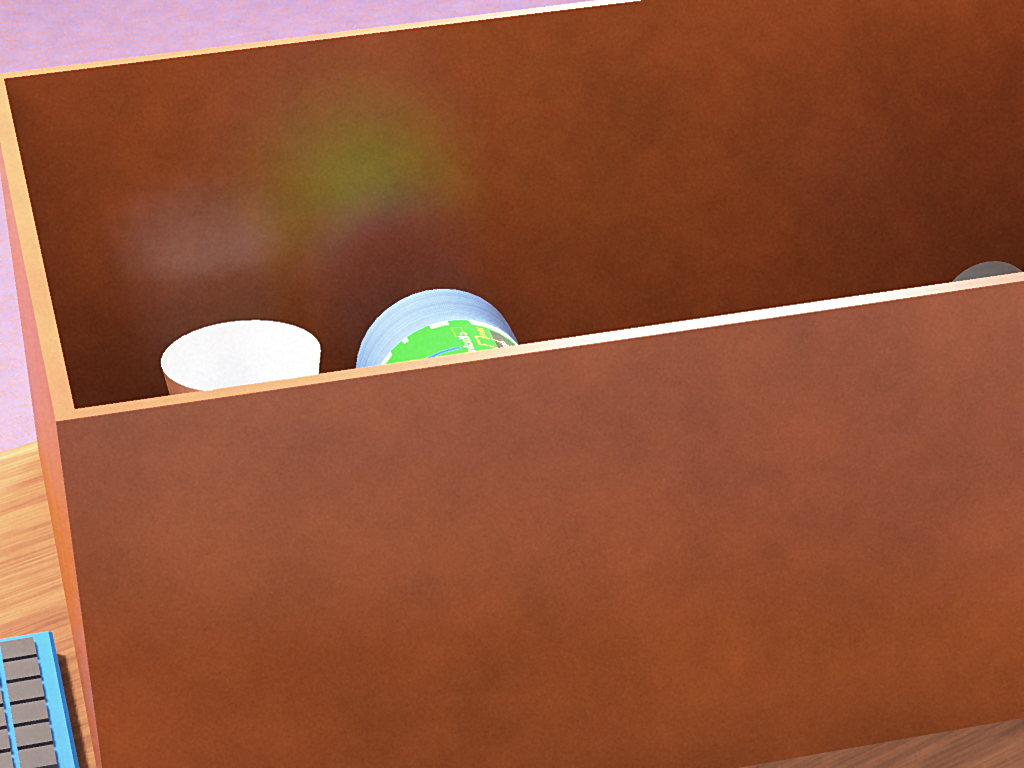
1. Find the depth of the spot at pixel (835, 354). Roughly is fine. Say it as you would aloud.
Four feet.
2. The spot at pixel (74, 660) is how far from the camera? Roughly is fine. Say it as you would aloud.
Five feet.
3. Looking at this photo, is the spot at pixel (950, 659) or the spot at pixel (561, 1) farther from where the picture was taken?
The spot at pixel (561, 1).
